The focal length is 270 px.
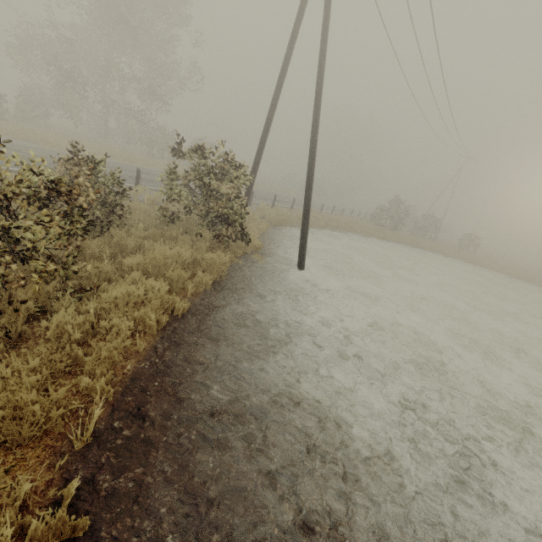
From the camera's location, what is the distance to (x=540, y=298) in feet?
67.7

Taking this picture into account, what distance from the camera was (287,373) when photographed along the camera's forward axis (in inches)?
182

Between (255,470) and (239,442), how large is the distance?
0.35 metres

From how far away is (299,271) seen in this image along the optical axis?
9.70 meters

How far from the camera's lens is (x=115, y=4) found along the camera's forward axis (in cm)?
2097

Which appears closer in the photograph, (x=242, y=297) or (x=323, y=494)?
(x=323, y=494)

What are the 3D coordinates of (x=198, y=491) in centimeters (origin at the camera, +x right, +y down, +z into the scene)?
(-71, 215, 264)

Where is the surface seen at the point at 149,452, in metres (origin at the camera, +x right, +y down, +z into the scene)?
(-1.26, 1.89, 2.81)

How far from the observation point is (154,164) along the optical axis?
77.0 feet

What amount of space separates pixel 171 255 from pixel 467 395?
7127 millimetres

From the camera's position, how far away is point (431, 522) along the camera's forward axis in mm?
3078

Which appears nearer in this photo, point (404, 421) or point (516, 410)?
point (404, 421)

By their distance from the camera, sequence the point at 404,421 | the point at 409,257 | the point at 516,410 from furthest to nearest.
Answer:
the point at 409,257 > the point at 516,410 > the point at 404,421

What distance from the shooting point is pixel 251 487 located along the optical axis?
9.25 ft

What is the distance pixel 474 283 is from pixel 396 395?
1793cm

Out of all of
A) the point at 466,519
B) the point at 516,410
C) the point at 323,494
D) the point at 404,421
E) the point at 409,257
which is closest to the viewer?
the point at 323,494

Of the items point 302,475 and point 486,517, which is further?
point 486,517

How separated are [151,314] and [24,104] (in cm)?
2941

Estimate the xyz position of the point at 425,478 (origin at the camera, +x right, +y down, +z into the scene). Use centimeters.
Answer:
(205, 275, 359)

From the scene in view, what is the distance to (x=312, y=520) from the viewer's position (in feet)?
8.93

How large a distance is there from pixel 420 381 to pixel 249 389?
389cm
